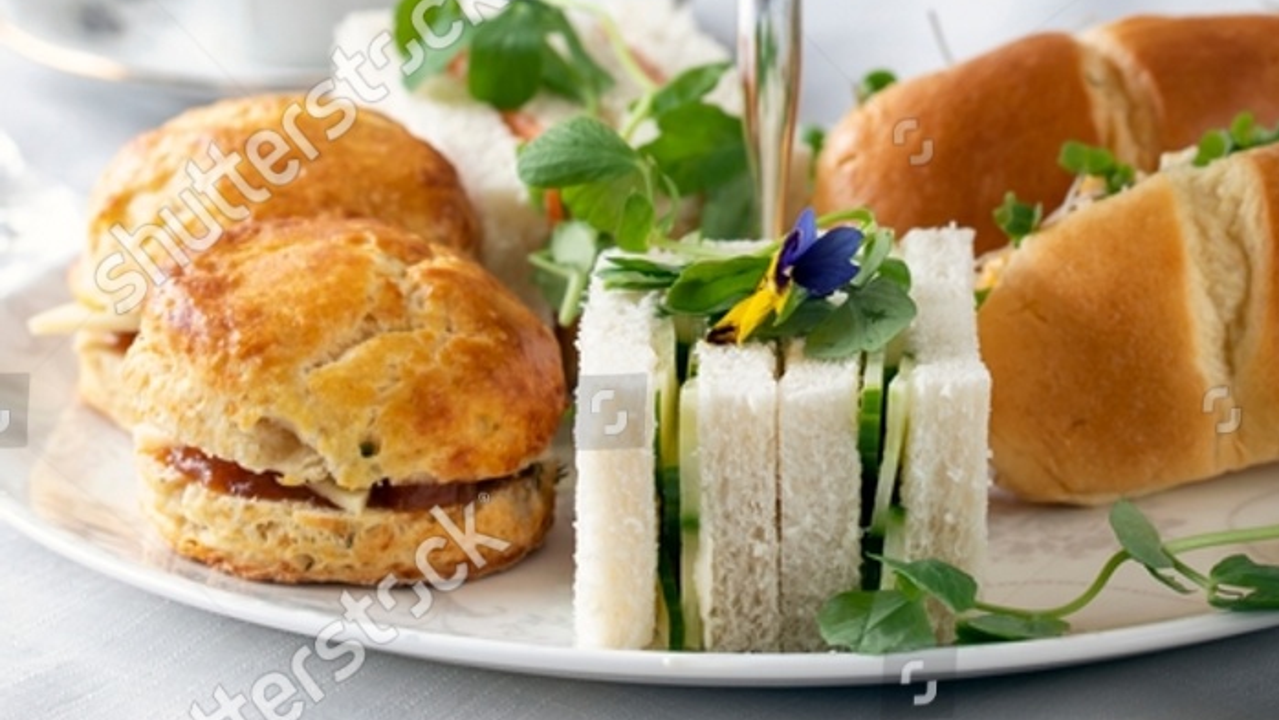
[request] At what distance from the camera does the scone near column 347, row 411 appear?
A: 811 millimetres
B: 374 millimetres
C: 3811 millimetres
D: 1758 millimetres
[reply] A
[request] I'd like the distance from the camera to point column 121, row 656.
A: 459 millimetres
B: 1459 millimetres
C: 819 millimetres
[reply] C
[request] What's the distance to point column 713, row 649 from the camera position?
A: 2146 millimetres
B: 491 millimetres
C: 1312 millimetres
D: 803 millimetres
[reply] D
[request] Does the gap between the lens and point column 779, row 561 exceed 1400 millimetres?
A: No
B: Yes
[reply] A
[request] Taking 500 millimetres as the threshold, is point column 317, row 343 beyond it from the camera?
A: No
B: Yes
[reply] B
